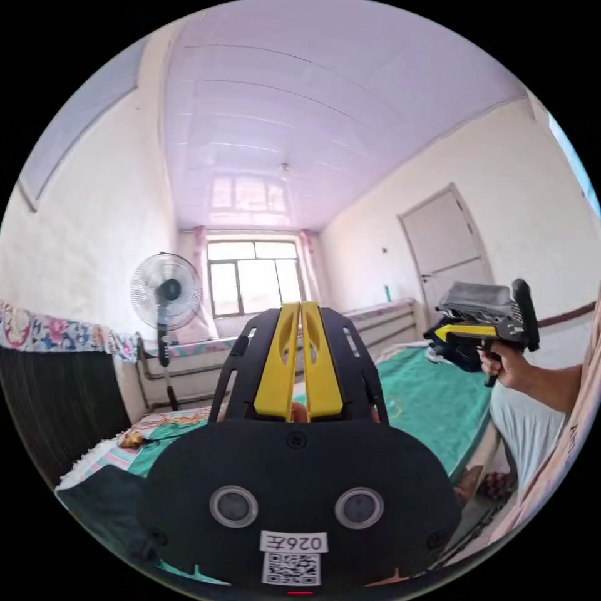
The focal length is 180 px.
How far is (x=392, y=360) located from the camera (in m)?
1.47

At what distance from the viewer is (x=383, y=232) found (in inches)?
149.05

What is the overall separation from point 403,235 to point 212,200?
4343 mm

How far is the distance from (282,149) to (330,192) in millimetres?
1813

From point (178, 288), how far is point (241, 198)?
3.24 meters

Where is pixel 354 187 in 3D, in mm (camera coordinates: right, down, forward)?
(1295, -2958, 3714)

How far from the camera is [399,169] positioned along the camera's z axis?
2.97 m

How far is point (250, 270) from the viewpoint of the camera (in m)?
5.01

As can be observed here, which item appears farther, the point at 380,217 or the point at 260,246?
the point at 260,246

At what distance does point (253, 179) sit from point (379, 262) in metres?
3.46

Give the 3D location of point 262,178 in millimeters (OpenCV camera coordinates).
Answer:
(-819, -2644, 3057)

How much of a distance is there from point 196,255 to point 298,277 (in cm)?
320.5

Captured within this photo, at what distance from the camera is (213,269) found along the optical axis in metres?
4.46

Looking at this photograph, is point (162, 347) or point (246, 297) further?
point (246, 297)

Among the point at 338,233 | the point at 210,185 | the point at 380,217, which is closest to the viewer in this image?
the point at 210,185

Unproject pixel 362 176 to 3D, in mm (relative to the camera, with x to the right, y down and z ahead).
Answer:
(1402, -3017, 3333)

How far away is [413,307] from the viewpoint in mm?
3395

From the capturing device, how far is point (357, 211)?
14.356 ft

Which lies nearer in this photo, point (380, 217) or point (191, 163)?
point (191, 163)

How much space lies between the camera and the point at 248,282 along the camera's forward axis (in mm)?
4947

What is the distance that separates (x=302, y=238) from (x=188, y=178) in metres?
3.85

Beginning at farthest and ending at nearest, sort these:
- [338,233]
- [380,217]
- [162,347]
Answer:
[338,233] → [380,217] → [162,347]

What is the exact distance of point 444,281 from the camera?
271.0 cm
